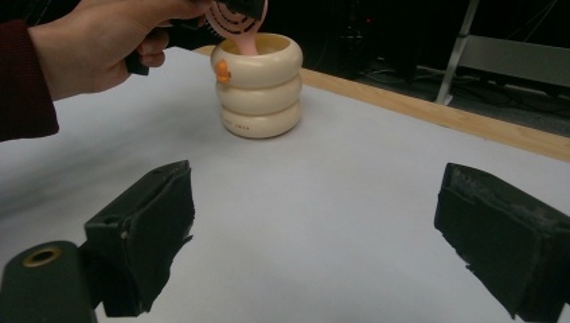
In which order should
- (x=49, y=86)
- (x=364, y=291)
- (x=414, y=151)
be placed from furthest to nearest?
1. (x=414, y=151)
2. (x=49, y=86)
3. (x=364, y=291)

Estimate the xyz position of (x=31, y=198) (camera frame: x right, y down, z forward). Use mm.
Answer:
(-247, 36, 283)

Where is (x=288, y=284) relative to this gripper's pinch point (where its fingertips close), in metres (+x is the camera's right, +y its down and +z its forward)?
(-0.006, 0.082, 0.097)

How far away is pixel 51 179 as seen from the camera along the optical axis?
11.93 inches

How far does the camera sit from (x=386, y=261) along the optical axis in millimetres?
221

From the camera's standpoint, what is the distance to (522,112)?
1.553 m

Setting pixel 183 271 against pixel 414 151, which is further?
pixel 414 151

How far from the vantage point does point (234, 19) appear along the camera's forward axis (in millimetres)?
294

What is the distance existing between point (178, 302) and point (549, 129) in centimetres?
184.1

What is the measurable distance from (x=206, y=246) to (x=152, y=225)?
179 mm

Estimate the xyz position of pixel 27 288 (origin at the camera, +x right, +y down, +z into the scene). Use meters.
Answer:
(-0.044, 0.022, 0.049)

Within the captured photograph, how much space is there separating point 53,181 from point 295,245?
26.2 cm

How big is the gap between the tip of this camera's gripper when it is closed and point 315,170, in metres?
0.195

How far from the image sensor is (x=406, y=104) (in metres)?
0.443

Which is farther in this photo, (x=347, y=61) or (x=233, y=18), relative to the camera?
(x=347, y=61)

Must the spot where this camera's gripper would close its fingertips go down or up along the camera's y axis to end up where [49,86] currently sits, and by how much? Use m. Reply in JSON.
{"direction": "up", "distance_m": 0.065}

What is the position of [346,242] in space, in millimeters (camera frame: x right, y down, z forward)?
(50, 66, 235)

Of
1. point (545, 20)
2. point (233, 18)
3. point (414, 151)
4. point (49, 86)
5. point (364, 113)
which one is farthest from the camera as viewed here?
point (545, 20)

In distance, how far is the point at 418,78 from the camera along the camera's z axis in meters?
1.819

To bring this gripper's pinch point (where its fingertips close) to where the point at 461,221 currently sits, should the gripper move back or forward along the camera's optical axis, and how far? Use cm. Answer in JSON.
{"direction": "back", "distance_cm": 3.4}

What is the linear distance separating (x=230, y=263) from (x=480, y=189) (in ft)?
0.625

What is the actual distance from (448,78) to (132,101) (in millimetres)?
1552

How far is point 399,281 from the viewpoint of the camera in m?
0.208

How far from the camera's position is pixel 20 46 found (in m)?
0.203

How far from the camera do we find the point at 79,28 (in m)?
0.218
